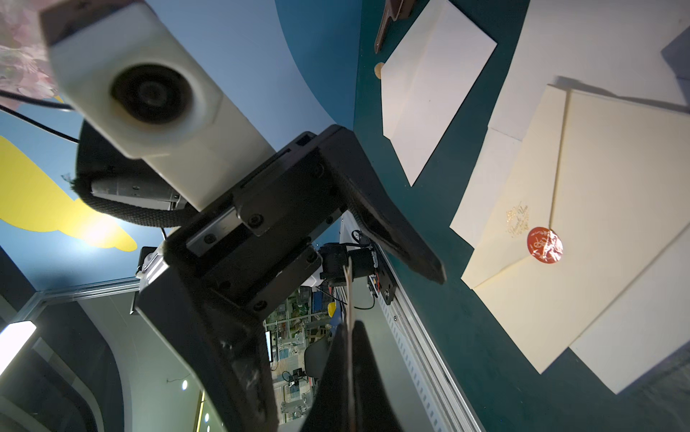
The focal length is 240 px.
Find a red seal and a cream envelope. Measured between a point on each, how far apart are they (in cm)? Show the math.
Red seal: pixel (544, 246), depth ≈ 21.4 cm
Cream envelope: pixel (597, 183), depth ≈ 17.5 cm
Difference in the image plane ≈ 4.9 cm
Depth difference = 21.4 − 17.5 = 3.9 cm
Total distance = √(difference in the image plane² + depth difference²) = √(4.9² + 3.9²) = 6.3 cm
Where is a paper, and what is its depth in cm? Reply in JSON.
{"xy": [432, 68], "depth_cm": 33.6}
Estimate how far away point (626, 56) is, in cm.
15.6
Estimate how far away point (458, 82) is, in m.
0.296
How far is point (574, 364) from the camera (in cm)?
20.1
